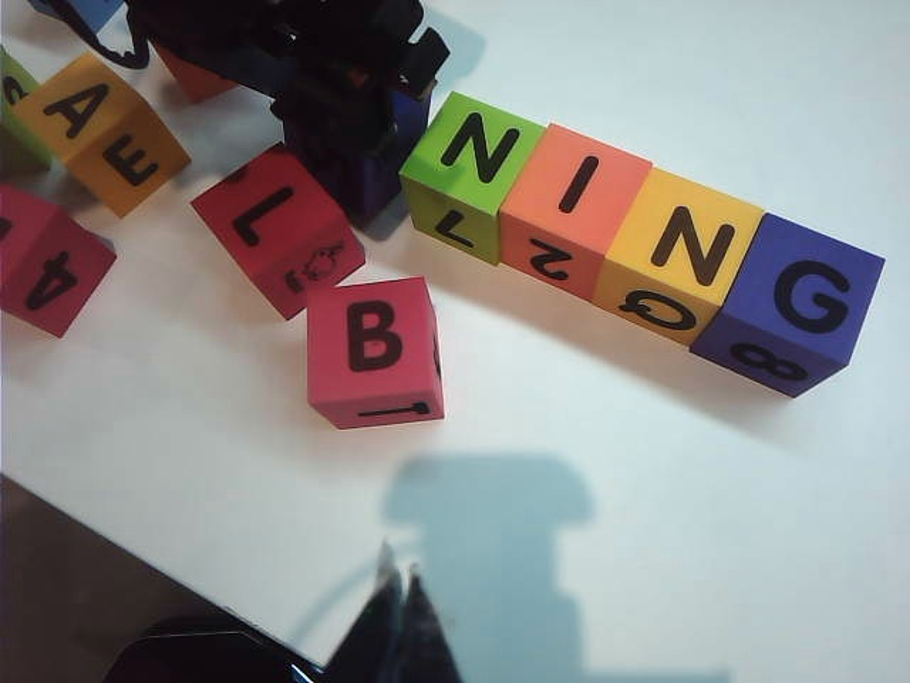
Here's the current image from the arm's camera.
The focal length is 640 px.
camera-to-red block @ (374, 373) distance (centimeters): 26
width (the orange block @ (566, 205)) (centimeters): 5
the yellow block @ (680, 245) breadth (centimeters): 5
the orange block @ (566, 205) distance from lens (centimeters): 28
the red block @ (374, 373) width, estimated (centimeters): 5
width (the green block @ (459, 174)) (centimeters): 5
